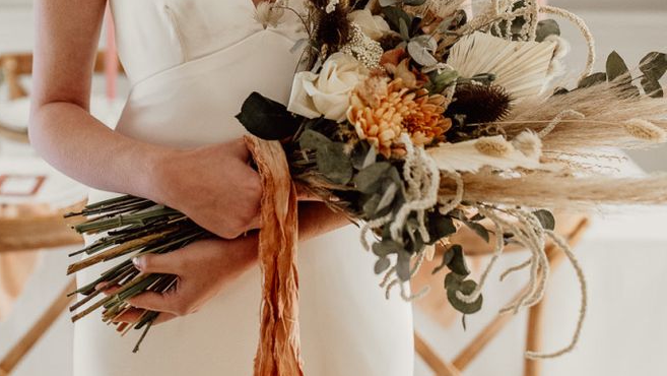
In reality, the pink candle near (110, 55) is 3 cm wide.
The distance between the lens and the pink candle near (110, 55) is 283 cm.
